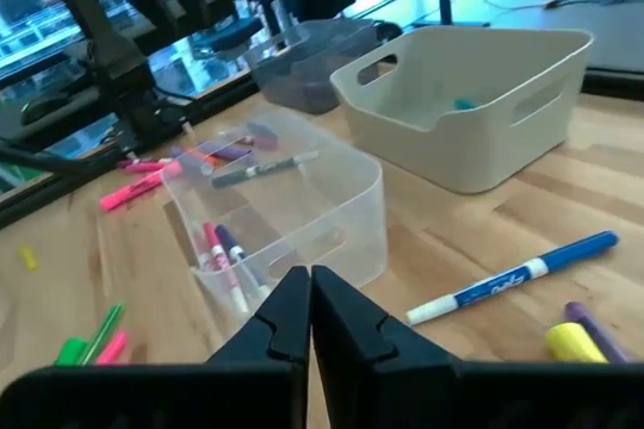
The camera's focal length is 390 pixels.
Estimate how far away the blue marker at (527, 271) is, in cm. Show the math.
Real size ≈ 13.6 cm
Edge pixels: (408, 319), (616, 236)
Apparent size = √((616 - 408)² + (319 - 236)²) = 224 px
Distance from the camera = focal length · real size / apparent size = 390 · 13.6 / 224 = 23.7 cm
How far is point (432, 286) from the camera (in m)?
0.264
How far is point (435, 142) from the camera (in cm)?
30.6
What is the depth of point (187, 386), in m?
0.035
